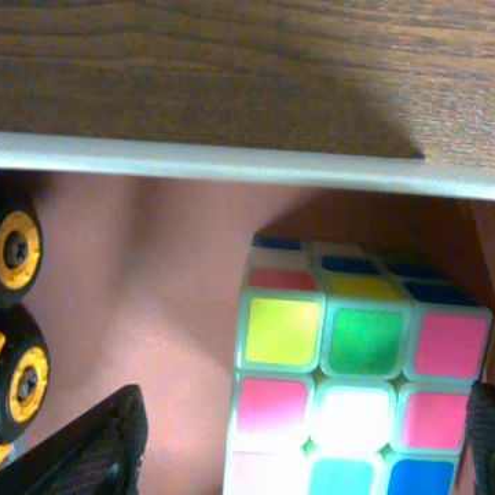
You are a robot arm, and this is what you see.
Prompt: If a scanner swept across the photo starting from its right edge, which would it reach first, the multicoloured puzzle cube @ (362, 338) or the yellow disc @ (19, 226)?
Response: the multicoloured puzzle cube

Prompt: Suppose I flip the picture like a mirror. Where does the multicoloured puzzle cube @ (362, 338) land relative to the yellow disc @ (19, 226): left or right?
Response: left

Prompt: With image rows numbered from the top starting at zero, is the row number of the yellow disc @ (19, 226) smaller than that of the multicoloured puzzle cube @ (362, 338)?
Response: yes

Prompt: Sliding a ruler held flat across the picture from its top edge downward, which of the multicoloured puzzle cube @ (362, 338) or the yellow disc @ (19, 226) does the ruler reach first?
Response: the yellow disc

